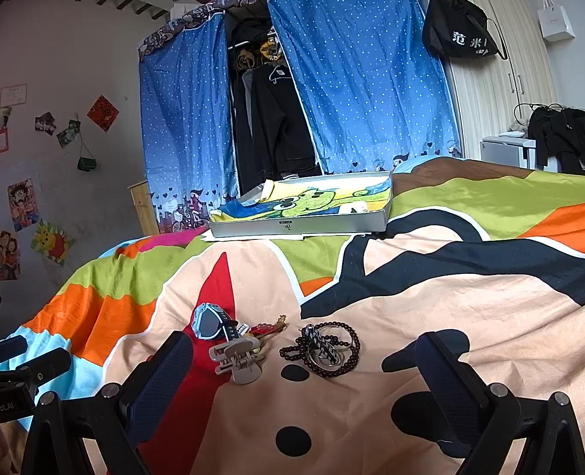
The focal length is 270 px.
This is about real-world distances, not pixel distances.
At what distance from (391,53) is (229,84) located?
77.6 cm

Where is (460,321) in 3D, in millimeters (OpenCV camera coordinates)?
(189, 92, 243)

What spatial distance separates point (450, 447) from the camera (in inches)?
4.70

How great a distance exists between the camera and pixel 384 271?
13.90 inches

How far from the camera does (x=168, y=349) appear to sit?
0.288 ft

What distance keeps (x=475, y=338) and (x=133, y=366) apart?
424 millimetres

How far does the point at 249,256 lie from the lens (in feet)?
1.541

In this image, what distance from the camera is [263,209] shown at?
0.622 metres

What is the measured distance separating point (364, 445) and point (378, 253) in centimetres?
27.3

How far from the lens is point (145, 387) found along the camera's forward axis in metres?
0.066

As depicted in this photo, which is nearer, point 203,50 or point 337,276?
point 337,276

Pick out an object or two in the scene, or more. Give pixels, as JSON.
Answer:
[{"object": "black bag", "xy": [460, 36]}]

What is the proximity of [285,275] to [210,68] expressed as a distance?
1.217m

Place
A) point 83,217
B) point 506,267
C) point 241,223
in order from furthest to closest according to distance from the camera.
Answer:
point 83,217, point 241,223, point 506,267

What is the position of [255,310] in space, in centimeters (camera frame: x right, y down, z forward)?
(-5.7, 11.2, 39.4)

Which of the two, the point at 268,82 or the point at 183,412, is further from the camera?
the point at 268,82

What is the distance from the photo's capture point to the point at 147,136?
132.8 centimetres

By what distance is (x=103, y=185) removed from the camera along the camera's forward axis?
80.47 inches
